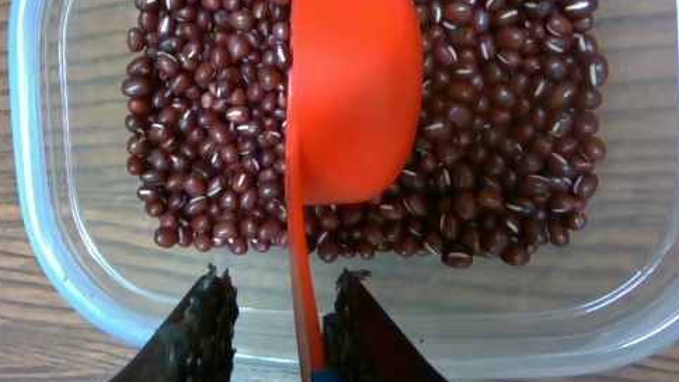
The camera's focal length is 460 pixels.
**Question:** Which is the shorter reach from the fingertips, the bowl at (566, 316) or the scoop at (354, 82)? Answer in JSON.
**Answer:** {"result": "scoop"}

